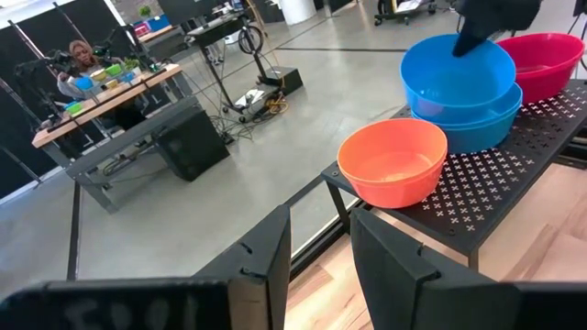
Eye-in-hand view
[request] Which way should the wrist camera pan, left or right, to bring the blue bowl at (453, 83) to the middle of the image?
[reply] right
[request] Should someone behind the camera, looking the same way, grab the orange bowl at (392, 154) with their right or left hand if they want to reach across their body?
[reply] left
